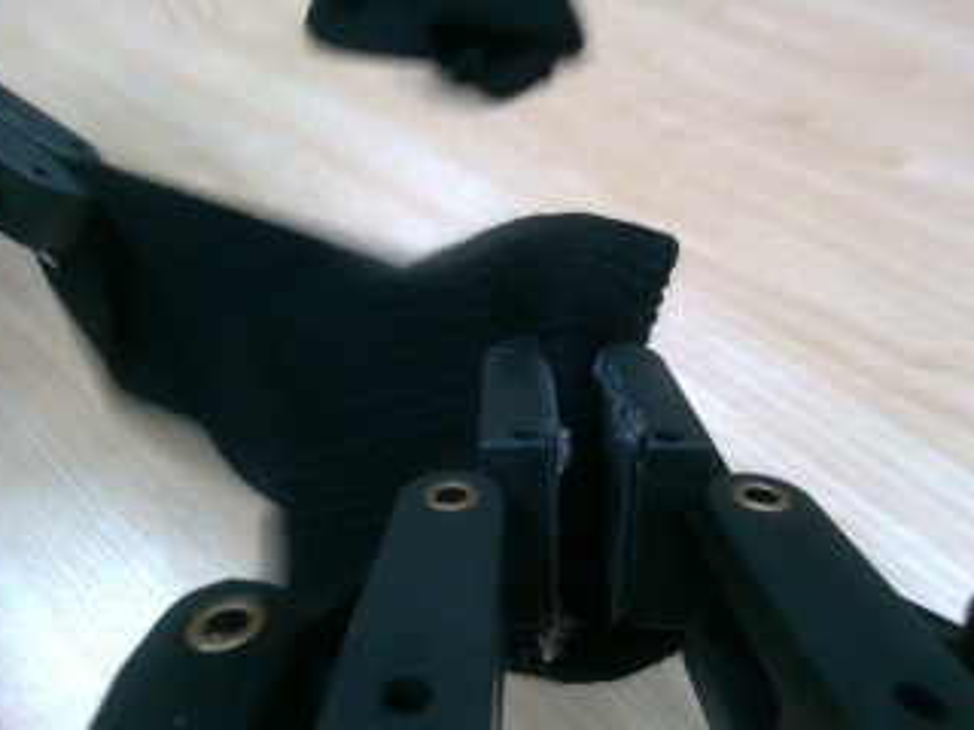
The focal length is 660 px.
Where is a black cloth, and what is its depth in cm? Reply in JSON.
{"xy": [494, 41], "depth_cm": 30.2}
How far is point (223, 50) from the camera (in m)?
0.34
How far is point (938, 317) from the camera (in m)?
0.23
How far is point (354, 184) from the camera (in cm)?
27.8
